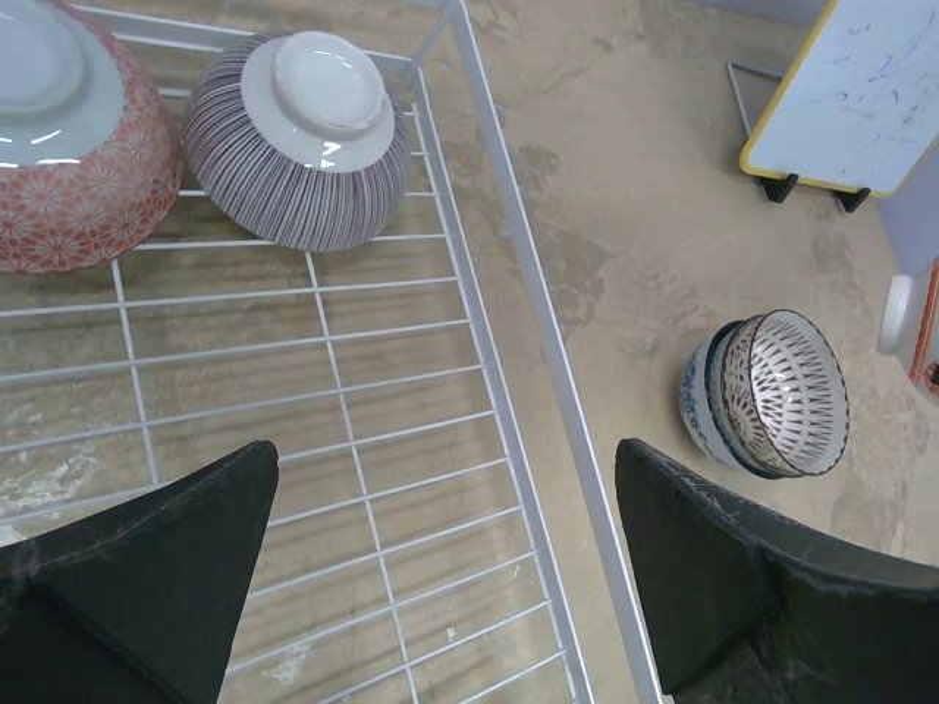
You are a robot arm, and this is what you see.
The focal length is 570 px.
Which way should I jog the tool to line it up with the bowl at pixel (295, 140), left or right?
Left for the bowl at pixel (295, 140).

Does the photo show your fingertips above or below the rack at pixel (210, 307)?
The fingertips appear below the rack at pixel (210, 307) in the photo.

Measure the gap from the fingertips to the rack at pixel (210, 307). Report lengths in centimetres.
It's 20.7 cm.

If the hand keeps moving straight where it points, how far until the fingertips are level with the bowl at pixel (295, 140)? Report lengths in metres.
0.153 m along the approach axis.

